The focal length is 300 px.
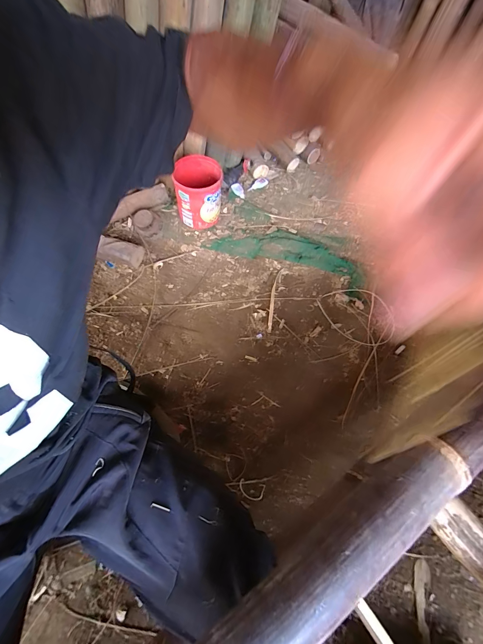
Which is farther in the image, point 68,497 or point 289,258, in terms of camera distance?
point 289,258

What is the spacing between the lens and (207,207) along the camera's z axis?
0.88 meters

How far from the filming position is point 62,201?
234 millimetres

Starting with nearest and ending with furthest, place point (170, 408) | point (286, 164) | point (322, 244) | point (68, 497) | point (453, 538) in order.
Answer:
1. point (453, 538)
2. point (68, 497)
3. point (170, 408)
4. point (322, 244)
5. point (286, 164)

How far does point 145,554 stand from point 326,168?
126.7 centimetres

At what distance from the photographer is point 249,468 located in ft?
2.16

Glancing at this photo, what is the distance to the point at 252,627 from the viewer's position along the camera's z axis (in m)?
0.29

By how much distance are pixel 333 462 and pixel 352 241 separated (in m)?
0.65

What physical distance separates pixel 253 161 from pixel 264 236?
12.79 inches

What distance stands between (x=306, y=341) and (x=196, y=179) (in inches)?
22.88

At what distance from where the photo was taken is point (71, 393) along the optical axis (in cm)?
34.5

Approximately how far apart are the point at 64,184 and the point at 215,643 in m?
0.44

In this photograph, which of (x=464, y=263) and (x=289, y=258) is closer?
(x=464, y=263)

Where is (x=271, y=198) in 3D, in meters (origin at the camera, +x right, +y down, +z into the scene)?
(0.105, -0.425, 1.037)

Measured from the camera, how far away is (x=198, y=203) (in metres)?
0.86

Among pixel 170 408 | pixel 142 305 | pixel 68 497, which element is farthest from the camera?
pixel 142 305

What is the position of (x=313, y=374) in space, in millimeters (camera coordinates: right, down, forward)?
(184, 134, 761)

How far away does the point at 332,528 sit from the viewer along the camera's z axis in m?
0.33

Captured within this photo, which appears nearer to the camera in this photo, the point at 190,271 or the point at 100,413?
the point at 100,413

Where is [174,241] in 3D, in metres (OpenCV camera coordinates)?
(-0.210, -0.251, 0.937)

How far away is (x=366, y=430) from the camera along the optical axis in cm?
70.3

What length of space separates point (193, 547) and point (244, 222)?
0.86m

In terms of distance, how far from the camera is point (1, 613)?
1.168 feet
